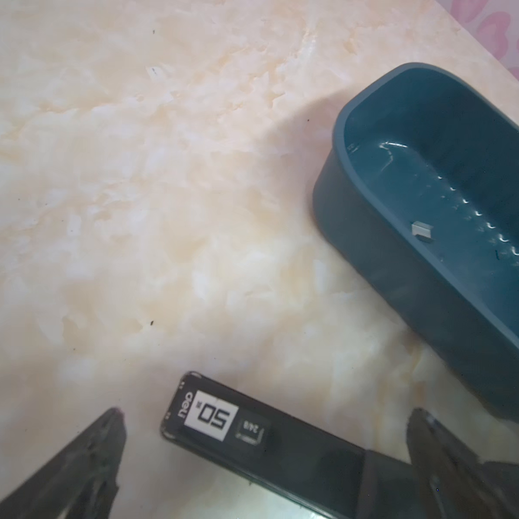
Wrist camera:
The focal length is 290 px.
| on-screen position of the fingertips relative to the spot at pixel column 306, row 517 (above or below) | above |
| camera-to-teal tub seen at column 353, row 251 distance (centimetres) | 20 |
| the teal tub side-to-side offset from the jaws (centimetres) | right: 6 |
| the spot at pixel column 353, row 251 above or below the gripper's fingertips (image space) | above |
